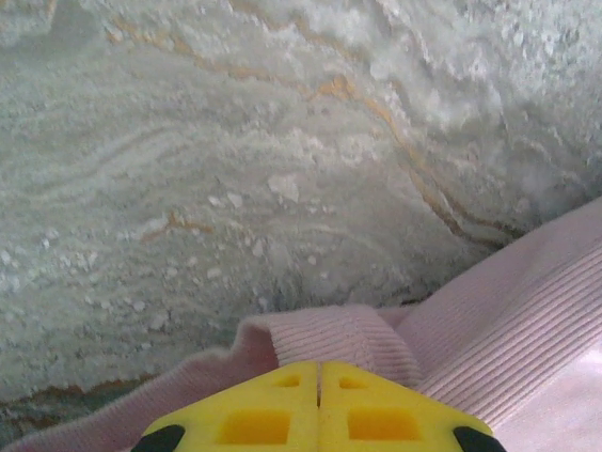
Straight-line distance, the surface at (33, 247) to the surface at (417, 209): 118 mm.
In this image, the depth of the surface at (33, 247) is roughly 119 mm.
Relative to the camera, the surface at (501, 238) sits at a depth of 153 mm.
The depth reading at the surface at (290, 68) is 123 mm.
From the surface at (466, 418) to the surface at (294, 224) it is 81 mm.
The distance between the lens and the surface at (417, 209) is 142 mm.
